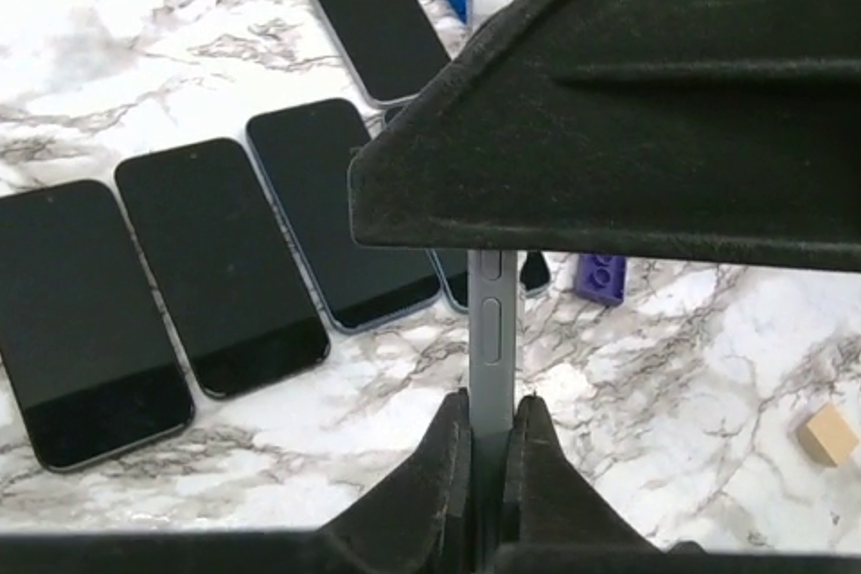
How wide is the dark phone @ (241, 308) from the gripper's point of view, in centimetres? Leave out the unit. 7.1
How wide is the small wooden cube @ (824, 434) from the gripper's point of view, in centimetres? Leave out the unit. 3.8
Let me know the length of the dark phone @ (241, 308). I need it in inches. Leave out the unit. 5.7
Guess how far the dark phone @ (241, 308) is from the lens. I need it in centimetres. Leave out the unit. 38.1
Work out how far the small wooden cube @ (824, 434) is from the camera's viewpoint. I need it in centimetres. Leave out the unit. 47.8
